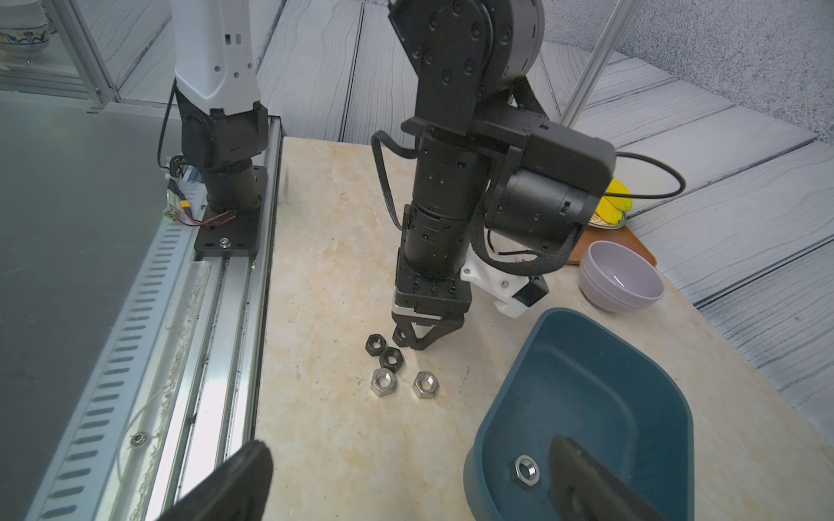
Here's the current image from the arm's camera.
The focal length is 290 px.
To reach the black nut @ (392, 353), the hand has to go left.
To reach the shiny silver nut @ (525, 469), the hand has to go right.
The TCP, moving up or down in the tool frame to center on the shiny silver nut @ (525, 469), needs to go 18.3 cm down.
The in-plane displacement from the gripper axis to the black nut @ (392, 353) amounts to 2.4 cm left and 12.5 cm down.
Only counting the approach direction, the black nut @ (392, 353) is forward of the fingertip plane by 19.0 cm.
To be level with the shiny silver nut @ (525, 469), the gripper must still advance 10.8 cm.
